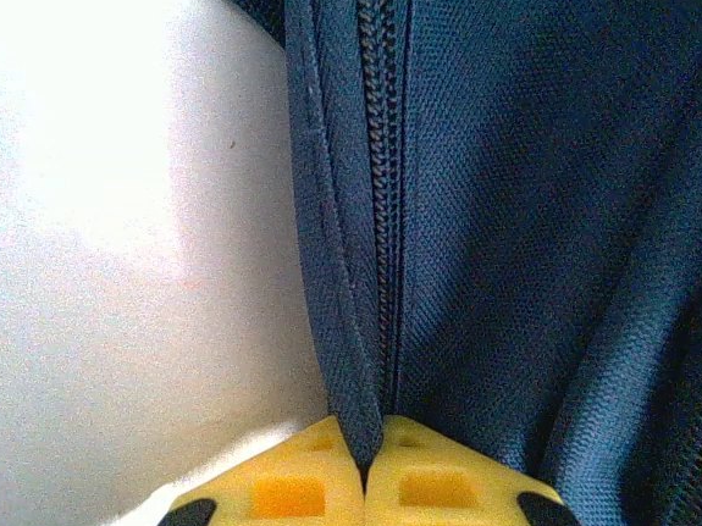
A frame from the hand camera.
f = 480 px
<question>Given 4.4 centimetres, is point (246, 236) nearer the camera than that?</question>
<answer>No.</answer>
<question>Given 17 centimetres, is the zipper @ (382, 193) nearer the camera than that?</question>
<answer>Yes.</answer>
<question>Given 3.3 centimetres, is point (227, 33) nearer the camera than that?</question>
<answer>No.</answer>
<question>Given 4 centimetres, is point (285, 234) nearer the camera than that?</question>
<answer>No.</answer>
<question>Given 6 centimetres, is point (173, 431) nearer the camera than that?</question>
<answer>No.</answer>
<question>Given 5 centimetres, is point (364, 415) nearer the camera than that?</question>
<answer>No.</answer>
